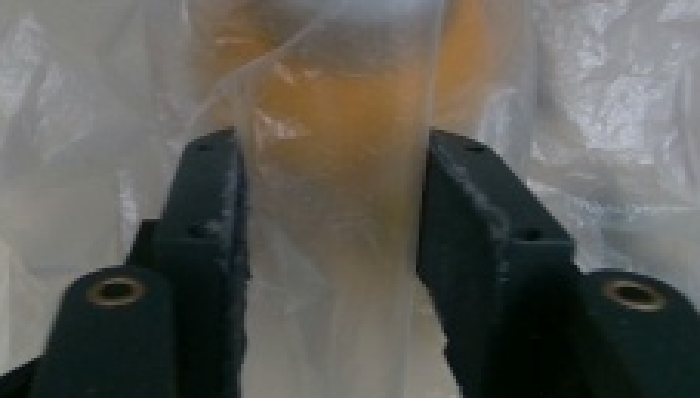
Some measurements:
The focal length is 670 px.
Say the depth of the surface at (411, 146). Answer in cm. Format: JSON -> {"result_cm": 9.8}
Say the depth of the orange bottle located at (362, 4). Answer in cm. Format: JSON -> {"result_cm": 8.3}
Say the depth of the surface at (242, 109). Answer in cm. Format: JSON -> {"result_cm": 9.9}
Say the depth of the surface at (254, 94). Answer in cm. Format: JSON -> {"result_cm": 9.5}
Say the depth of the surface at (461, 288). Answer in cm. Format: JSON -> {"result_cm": 9.0}
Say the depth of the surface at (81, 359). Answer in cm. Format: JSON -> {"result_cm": 6.0}
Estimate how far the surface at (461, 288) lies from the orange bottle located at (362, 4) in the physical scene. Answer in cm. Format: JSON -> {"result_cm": 3.8}
